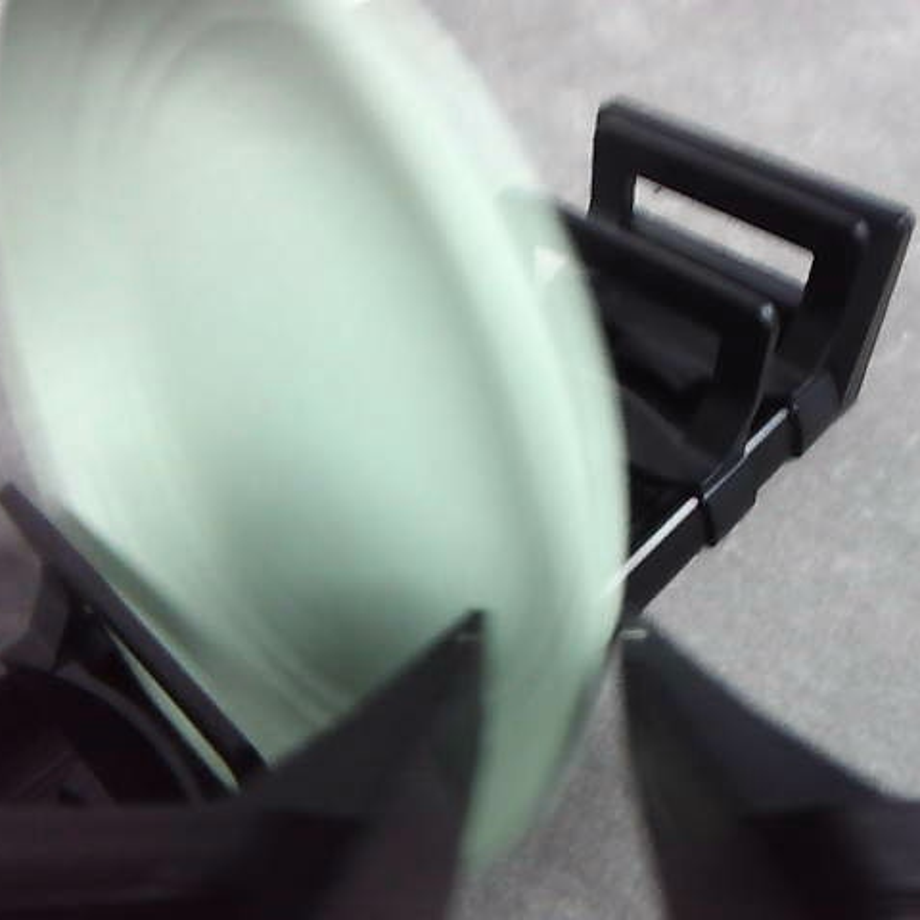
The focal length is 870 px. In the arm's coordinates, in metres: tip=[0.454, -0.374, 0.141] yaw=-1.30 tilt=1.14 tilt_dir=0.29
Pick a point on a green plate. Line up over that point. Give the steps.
Green plate: pixel (305, 365)
Spot straight below the gripper: (552, 637)
Offset right in the image ≈ -0.041 m
Offset up in the image ≈ 0.042 m
Image right, in the arm's axes = (cos(yaw), sin(yaw)) = (cos(-1.30), sin(-1.30)) = (0.267, -0.964)
Image up, in the arm's axes = (-sin(yaw), cos(yaw)) = (0.964, 0.267)
Move = offset right × image right + offset up × image up = -0.041 × (0.267, -0.964) + 0.042 × (0.964, 0.267) = (0.030, 0.051) m
New position = tip + move = (0.454, -0.374) + (0.030, 0.051) = (0.484, -0.323) m
Distance to move = √(0.030² + 0.051²) = 0.059 m
Lined up before moving (within 0.02 m)? 0.059 ≥ 0.02, so no
